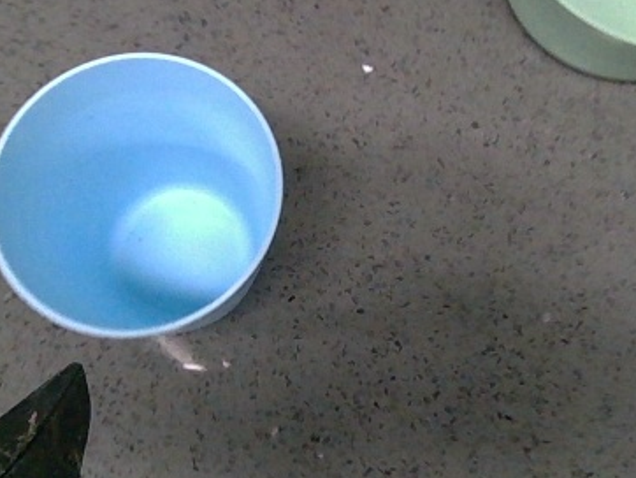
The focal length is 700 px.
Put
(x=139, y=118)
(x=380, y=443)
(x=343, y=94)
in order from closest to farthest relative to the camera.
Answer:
(x=139, y=118) → (x=380, y=443) → (x=343, y=94)

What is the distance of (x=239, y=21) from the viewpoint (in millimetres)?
282

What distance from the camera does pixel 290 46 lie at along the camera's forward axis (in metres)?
0.280

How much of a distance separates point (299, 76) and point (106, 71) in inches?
4.09

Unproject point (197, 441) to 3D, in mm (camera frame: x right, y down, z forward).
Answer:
(-41, 70, 240)

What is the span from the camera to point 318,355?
249mm

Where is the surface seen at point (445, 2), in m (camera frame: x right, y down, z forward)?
(0.053, -0.098, 0.288)

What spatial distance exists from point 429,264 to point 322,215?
0.044 metres

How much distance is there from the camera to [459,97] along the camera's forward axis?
0.911ft

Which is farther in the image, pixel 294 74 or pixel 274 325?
pixel 294 74

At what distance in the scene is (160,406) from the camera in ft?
0.796

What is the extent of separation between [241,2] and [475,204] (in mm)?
125

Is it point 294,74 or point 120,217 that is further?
point 294,74

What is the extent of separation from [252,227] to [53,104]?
0.081 meters

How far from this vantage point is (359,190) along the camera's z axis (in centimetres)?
26.6

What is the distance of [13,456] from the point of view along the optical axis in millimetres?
77

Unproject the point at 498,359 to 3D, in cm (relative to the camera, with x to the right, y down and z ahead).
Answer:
(6.4, 4.3, 25.2)

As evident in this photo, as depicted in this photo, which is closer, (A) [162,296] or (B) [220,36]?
(A) [162,296]

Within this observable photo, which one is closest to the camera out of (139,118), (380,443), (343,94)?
(139,118)

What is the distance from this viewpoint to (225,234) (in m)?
0.255

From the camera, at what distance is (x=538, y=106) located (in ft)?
0.913

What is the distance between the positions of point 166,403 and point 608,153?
0.631ft

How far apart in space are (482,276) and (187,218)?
11.1 cm
